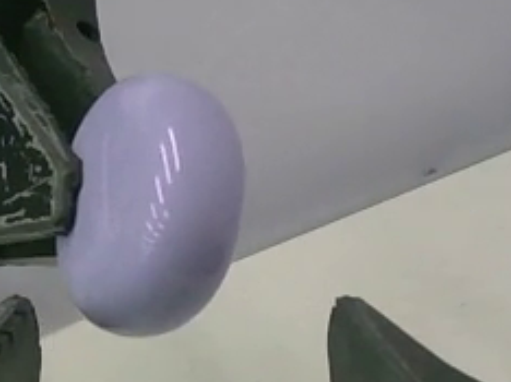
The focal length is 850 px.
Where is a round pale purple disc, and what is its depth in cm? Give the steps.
Pixel: (149, 243)
Edge pixels: (136, 334), (171, 76)
Apparent span = sqrt((171 - 136)**2 + (334 - 76)**2) = 260 px
True span ~ 4.5 cm
Depth = focal length * true span / apparent span = 850 * 4.5 / 260 = 14.7 cm
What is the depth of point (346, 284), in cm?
66.7
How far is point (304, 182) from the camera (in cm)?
82.7
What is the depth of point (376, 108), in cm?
81.5
